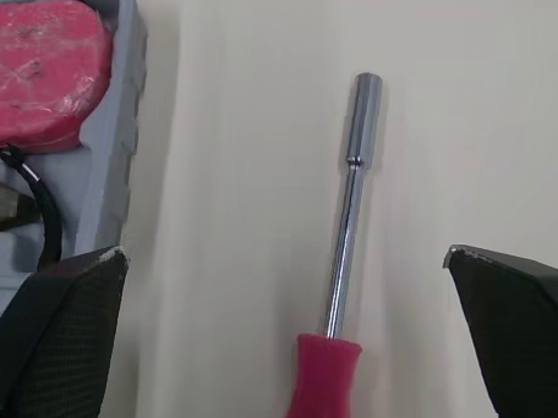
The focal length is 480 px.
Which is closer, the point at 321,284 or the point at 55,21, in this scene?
the point at 321,284

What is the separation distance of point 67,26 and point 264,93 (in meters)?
0.075

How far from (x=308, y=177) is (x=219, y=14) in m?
0.076

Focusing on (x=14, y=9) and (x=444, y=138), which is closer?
(x=444, y=138)

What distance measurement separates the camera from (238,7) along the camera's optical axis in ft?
0.601

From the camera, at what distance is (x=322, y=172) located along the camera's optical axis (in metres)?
0.160

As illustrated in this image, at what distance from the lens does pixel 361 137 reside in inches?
6.28

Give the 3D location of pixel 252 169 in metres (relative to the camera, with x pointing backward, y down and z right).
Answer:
(-0.163, -0.013, -0.009)

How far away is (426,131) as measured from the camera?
15.8cm

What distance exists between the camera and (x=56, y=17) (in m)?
0.172

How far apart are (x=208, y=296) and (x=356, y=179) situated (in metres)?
0.061

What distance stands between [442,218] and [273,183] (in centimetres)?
5.4

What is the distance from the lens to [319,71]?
0.171m

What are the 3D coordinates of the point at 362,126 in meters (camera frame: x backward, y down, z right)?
(-0.161, -0.027, 0.027)

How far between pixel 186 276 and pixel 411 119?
0.091m

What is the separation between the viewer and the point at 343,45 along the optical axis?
17.3cm

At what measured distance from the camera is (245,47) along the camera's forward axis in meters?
0.178

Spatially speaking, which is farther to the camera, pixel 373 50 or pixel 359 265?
pixel 373 50

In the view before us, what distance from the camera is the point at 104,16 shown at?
0.179 metres

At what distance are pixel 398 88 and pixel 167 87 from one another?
0.083m

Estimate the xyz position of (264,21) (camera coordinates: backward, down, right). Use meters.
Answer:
(-0.180, -0.070, -0.005)
